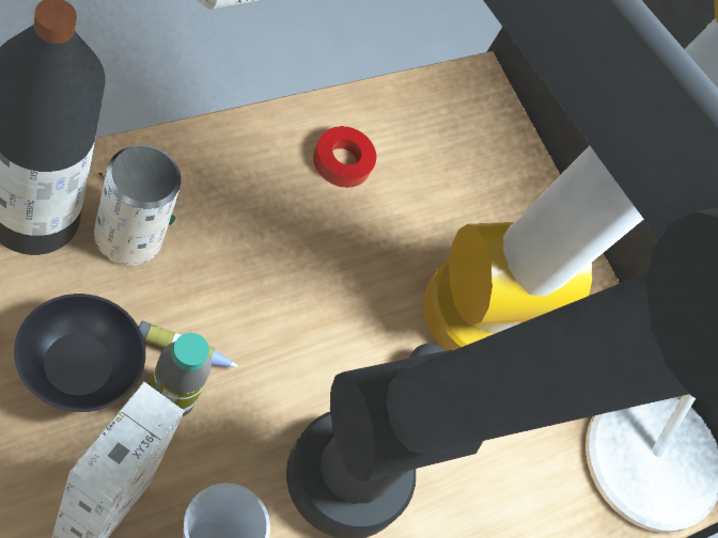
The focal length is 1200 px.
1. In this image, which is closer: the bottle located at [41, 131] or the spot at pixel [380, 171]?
bottle located at [41, 131]
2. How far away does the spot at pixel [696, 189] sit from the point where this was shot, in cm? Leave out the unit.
56.2
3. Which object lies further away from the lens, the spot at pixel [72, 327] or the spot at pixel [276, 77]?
spot at pixel [276, 77]
